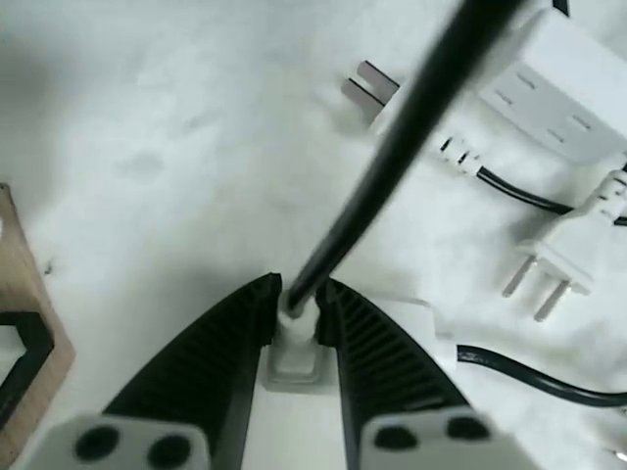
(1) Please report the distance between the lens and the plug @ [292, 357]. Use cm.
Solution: Approximately 12.6cm.
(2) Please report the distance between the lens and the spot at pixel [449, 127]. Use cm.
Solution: Approximately 15.4cm.
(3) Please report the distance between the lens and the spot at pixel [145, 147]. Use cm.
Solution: Approximately 15.3cm.
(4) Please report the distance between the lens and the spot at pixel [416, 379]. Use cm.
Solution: Approximately 9.2cm.
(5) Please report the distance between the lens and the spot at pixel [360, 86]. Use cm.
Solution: Approximately 14.6cm.
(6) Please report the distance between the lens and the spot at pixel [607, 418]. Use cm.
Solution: Approximately 13.9cm.
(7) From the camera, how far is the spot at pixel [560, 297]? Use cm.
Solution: Approximately 13.9cm.
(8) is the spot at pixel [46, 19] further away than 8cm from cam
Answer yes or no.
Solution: Yes.
